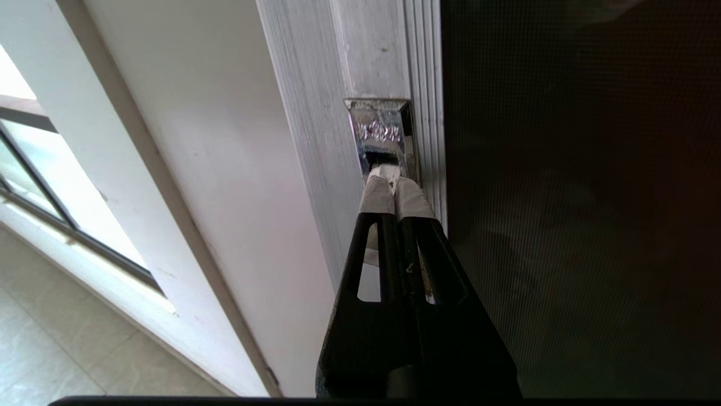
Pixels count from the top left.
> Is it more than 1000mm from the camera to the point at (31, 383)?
yes
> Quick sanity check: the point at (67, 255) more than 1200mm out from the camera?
yes
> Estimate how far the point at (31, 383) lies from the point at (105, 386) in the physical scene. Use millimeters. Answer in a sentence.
My estimate is 463mm.
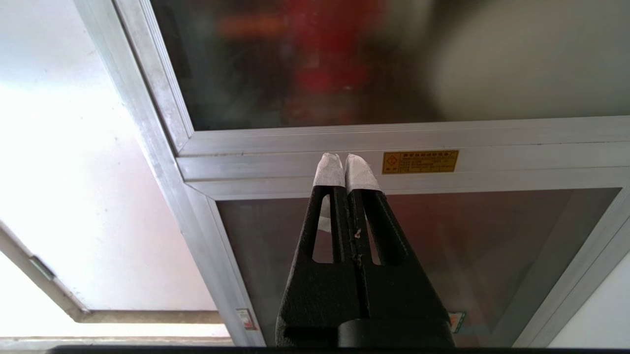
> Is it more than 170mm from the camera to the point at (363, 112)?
yes
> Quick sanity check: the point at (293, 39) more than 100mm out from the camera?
yes
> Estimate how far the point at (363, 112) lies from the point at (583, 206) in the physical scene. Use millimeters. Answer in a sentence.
My estimate is 340mm.
